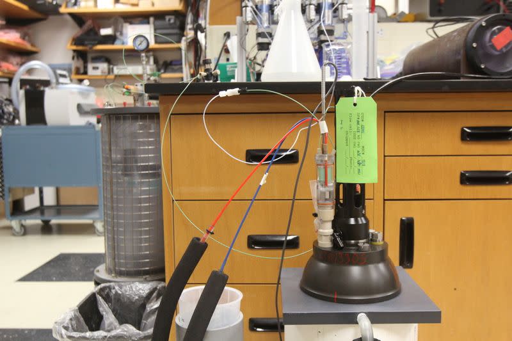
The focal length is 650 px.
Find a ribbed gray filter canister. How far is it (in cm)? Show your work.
Location: (132, 194)
Edges: (128, 109), (136, 276)
Span in pixels = √((136 − 128)² + (276 − 109)²) = 167 px
Physical span ≈ 51.2 cm
Depth = focal length × physical span / span in pixels = 650 × 51.2 / 167 = 199.3 cm
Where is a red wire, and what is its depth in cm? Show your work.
Location: (244, 181)
Edges: (201, 241), (307, 118)
Span in pixels = √((307 − 201)² + (241 − 118)²) = 162 px
Physical span ≈ 32.5 cm
Depth = focal length × physical span / span in pixels = 650 × 32.5 / 162 = 130.4 cm
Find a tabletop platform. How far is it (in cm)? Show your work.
Location: (347, 313)
Edges: (282, 302), (438, 308)
Span in pixels = √((438 − 282)² + (308 − 302)²) = 156 px
Physical span ≈ 28.9 cm
Depth = focal length × physical span / span in pixels = 650 × 28.9 / 156 = 120.4 cm
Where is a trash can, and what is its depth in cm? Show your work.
Location: (113, 313)
Edges: (53, 333), (160, 298)
Span in pixels = √((160 − 53)² + (333 − 298)²) = 113 px
Physical span ≈ 31.4 cm
Depth = focal length × physical span / span in pixels = 650 × 31.4 / 113 = 180.6 cm
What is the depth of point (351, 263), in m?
1.238
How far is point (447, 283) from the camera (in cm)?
166.4
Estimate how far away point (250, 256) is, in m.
1.670
